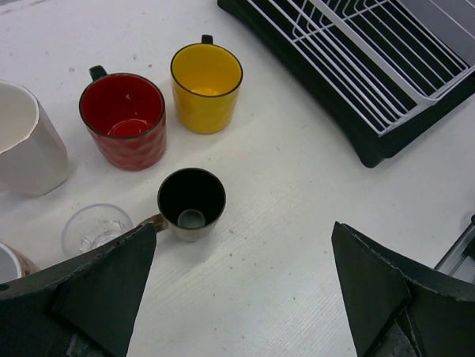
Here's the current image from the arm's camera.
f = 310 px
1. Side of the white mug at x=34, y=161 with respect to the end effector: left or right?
Left.
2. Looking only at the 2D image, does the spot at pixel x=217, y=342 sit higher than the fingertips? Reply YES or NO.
NO.
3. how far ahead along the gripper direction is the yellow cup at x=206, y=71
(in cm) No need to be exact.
33cm.
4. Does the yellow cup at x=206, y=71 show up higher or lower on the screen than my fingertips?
Higher.
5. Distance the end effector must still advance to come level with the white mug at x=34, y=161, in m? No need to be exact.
0.14m.
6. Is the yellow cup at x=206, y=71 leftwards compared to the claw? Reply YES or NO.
YES.
